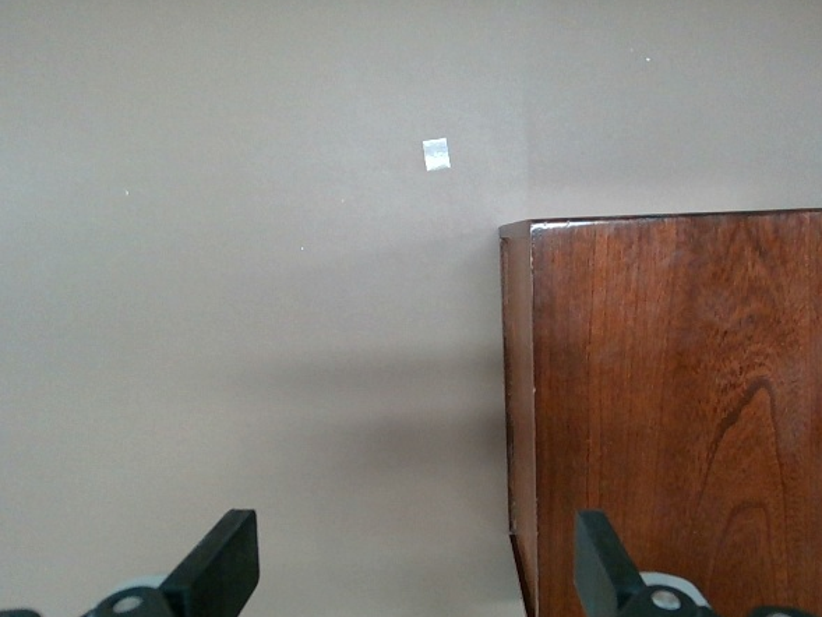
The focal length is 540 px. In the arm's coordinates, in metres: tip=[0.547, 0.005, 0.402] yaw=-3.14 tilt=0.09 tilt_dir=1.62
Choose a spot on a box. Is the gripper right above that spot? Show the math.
Box: pixel (698, 429)
Spot straight below the gripper: (439, 315)
Offset right in the picture ≈ 0.180 m
Offset up in the picture ≈ -0.048 m
Picture right, in the arm's axes = (cos(yaw), sin(yaw)) = (cos(-3.14), sin(-3.14)) = (-1.000, -0.002)
Picture up, in the arm's axes = (-sin(yaw), cos(yaw)) = (0.002, -1.000)
Move = offset right × picture right + offset up × picture up = 0.180 × (-1.000, -0.002) + (-0.048) × (0.002, -1.000) = (-0.180, 0.048) m
New position = tip + move = (0.547, 0.005) + (-0.180, 0.048) = (0.367, 0.053) m
Distance to move = √((-0.180)² + 0.048²) = 0.186 m
Lined up (within 0.02 m)? 0.186 ≥ 0.02, so no
